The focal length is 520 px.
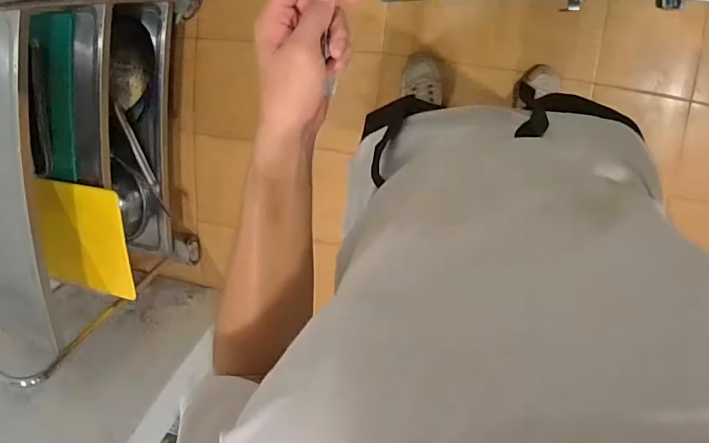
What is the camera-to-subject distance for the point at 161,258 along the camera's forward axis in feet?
5.063

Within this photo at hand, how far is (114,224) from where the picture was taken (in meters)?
1.219

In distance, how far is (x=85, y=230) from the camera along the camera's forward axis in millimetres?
1241

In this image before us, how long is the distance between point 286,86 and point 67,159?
3.542 feet

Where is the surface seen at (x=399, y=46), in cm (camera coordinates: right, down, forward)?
(11.5, -48.5, 139.7)

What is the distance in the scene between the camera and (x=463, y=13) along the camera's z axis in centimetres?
126.8

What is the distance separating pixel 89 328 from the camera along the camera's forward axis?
3.830ft

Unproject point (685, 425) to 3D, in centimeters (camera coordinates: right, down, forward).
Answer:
(11.4, 7.8, 15.1)

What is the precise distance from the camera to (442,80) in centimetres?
137.7

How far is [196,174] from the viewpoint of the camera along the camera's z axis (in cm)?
173.4

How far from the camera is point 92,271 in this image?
1.248m

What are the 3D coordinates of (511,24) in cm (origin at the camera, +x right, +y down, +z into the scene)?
(40.1, -52.4, 126.9)

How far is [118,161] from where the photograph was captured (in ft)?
4.877

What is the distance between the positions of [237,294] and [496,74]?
1.145 m
